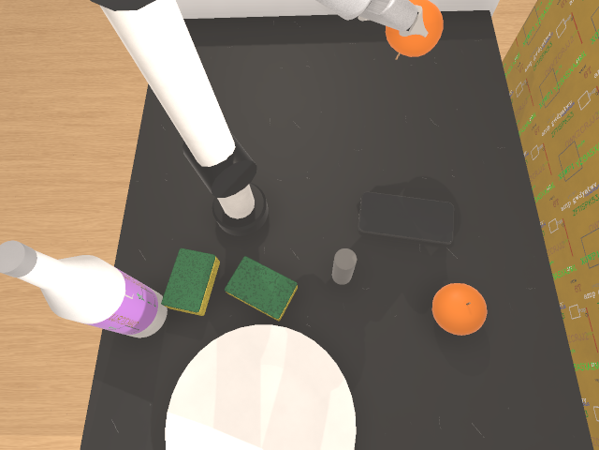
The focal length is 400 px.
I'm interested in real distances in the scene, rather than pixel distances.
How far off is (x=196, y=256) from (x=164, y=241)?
0.087m

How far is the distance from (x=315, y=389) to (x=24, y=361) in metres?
1.299

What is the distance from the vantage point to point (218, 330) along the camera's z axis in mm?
619

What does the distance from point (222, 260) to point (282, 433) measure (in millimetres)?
276

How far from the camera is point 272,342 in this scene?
0.595m

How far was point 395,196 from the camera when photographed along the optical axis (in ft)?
2.244

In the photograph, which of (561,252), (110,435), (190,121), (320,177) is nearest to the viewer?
(190,121)

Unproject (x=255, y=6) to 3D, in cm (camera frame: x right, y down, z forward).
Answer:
(-9.4, -46.3, 84.2)

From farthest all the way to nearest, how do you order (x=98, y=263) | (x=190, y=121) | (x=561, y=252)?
(x=561, y=252), (x=98, y=263), (x=190, y=121)

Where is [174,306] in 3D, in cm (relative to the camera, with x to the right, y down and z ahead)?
(-18.8, 12.2, 59.9)

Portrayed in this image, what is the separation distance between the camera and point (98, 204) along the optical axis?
5.273ft

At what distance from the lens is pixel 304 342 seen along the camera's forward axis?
1.929ft

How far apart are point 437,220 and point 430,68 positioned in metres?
0.333

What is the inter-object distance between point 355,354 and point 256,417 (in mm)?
168

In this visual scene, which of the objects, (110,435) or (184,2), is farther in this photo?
(184,2)

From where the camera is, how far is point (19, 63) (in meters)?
1.910

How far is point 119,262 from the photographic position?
668 mm

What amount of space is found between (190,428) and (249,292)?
20.6 cm

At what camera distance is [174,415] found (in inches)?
21.98

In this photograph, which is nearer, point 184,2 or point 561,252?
point 561,252

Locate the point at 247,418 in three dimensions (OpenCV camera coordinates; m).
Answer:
(-0.074, 0.276, 0.568)

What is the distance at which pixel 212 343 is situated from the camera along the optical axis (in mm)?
591

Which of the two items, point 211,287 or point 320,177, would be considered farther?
point 320,177
